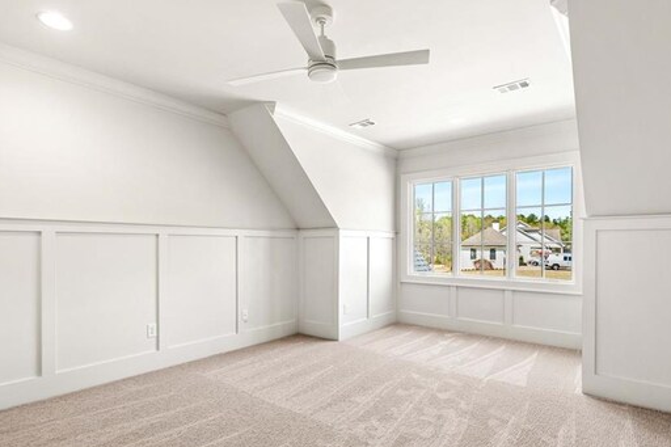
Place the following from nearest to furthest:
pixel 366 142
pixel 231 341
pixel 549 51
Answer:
pixel 549 51 → pixel 231 341 → pixel 366 142

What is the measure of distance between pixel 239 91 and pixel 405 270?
3.45 metres

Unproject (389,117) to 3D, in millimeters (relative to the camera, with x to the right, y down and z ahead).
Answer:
(595, -1159, 4268)

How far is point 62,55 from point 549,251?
5.18m

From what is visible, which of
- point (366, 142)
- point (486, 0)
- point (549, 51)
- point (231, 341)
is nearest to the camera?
point (486, 0)

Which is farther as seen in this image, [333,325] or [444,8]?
[333,325]

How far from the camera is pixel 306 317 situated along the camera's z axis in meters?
5.01

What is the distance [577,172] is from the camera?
14.5 ft

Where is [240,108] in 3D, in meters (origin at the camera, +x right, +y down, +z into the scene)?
(-1.00, -1.20, 4.06)

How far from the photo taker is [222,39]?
8.86 ft

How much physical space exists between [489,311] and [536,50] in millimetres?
3208

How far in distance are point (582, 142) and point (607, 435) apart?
6.39ft

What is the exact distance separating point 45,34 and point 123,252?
171 cm

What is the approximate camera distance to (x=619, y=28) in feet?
7.09

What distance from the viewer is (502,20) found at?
2430 mm

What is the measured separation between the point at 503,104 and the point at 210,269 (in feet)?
11.3

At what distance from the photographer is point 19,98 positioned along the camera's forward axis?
2.86m

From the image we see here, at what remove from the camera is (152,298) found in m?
3.58

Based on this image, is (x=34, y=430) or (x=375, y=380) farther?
(x=375, y=380)

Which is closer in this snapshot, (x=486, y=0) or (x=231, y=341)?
(x=486, y=0)

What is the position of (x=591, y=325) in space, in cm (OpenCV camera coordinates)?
(204, 82, 306)

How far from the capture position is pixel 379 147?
17.9ft

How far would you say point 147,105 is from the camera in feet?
11.9
